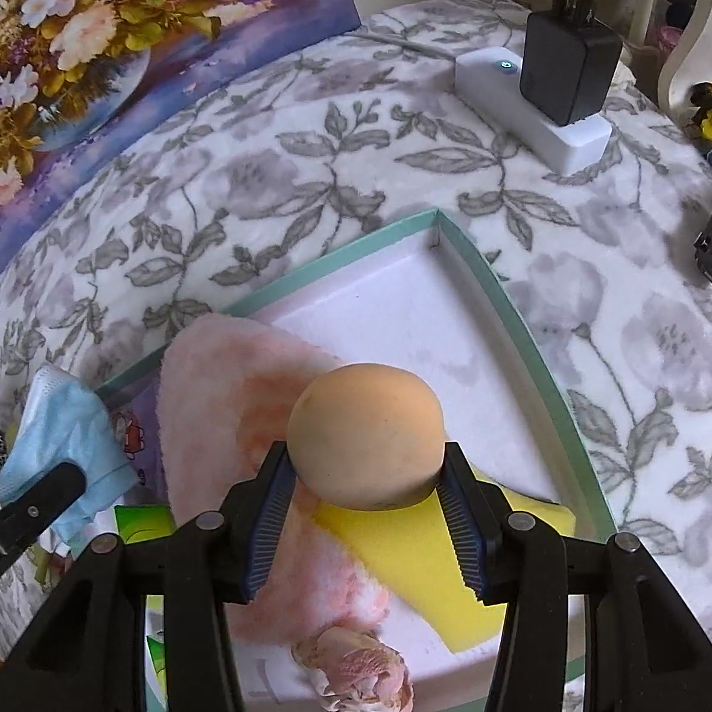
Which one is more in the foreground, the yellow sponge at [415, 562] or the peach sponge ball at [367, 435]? Closer: the peach sponge ball
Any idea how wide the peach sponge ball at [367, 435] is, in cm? About 4.7 centimeters.
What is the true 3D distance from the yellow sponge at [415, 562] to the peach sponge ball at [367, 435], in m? Around 0.067 meters, point to point.
